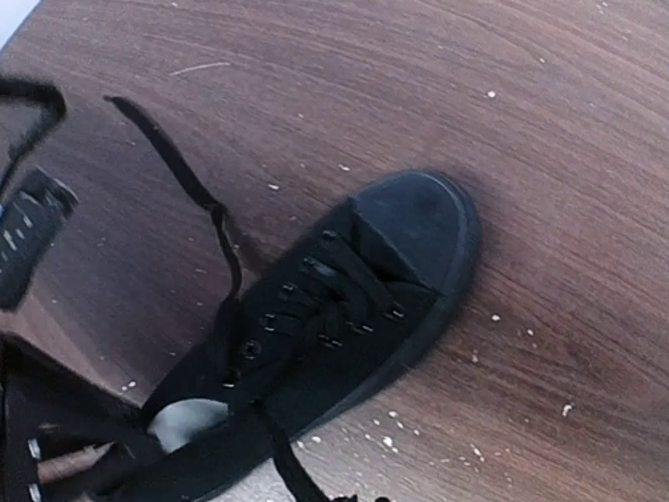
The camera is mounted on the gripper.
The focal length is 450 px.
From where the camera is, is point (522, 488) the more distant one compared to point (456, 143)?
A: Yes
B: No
B: No
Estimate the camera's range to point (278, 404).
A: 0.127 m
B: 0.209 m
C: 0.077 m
B: 0.209 m
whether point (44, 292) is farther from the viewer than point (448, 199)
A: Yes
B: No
A: Yes
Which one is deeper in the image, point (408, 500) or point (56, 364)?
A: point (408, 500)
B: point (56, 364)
A: point (408, 500)
